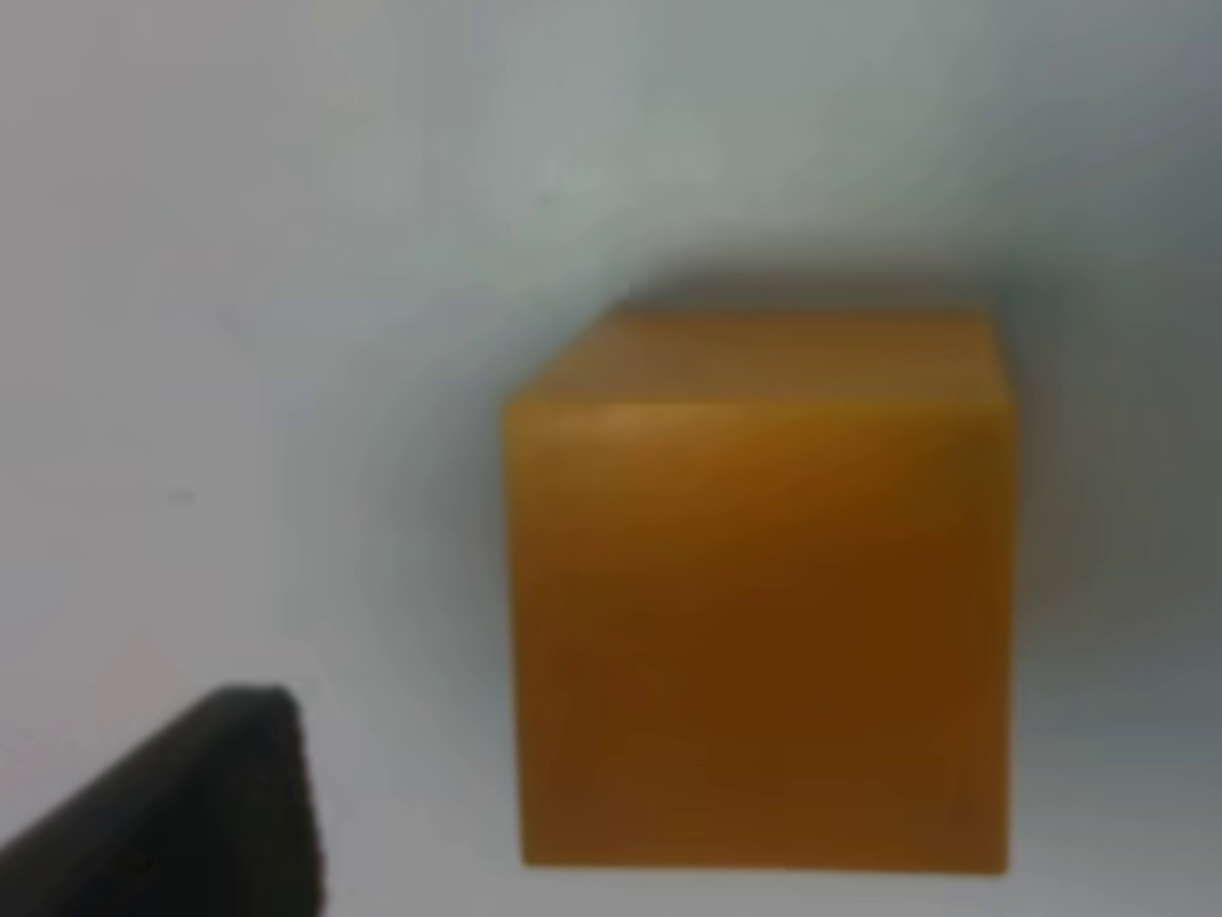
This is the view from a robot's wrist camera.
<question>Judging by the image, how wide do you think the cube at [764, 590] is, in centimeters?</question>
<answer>roughly 4.0 centimeters</answer>
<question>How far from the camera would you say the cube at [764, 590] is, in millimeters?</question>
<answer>roughly 118 millimeters</answer>
